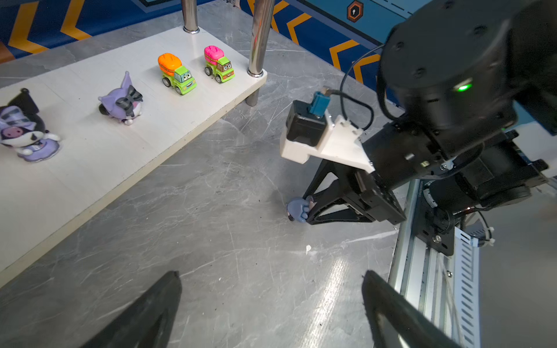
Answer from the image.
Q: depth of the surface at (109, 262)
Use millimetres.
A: 229 mm
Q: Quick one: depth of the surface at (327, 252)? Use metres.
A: 0.292 m
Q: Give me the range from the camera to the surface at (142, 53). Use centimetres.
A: 32.2 cm
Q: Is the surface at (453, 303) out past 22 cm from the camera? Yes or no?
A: Yes
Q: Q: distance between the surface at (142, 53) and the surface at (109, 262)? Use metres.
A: 0.299 m
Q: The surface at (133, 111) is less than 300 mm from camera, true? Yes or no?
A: Yes
